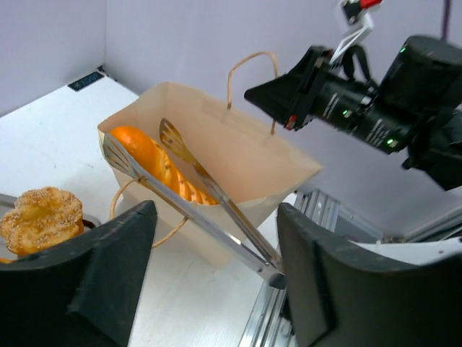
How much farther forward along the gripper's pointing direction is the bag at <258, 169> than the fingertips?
Around 22.7 cm
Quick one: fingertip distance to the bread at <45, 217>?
Around 44.0 cm
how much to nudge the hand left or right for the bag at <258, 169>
Right by 5.9 cm
